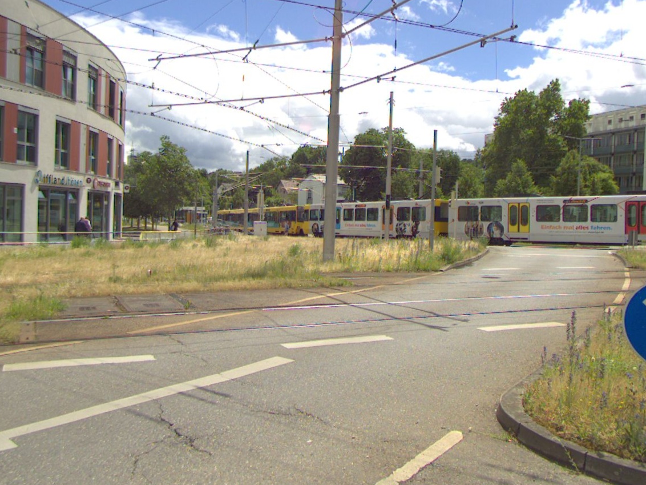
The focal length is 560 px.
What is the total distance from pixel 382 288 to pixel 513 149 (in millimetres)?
71661

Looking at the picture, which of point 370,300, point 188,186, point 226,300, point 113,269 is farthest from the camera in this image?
point 188,186

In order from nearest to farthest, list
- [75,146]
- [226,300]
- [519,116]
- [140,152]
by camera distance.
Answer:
[226,300] → [75,146] → [140,152] → [519,116]

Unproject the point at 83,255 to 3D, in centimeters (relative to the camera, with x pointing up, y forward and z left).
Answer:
(-37, 1581, 698)

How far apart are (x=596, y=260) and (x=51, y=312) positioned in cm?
1808

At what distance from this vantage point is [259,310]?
8692 mm

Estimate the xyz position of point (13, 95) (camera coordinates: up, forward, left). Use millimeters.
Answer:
(7205, 27133, 15796)

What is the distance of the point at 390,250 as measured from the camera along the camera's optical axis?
61.5 feet

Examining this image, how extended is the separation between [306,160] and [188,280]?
101 feet

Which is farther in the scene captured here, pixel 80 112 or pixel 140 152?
pixel 140 152

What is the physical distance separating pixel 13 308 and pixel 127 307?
1633 millimetres

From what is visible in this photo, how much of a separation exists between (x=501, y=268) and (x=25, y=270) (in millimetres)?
12644

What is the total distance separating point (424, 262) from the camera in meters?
16.7

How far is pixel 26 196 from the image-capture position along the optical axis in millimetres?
28518

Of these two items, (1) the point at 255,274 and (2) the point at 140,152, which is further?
(2) the point at 140,152

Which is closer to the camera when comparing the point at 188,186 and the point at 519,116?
the point at 188,186

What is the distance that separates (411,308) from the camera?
9.40m

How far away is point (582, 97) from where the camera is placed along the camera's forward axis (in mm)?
81123

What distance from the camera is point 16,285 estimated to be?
9.98m

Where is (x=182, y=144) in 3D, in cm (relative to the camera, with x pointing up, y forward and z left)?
(775, 4540, 1168)

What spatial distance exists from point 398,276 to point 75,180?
25.9 m

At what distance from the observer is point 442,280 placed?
13142mm

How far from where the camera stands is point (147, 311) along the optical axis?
8.30m
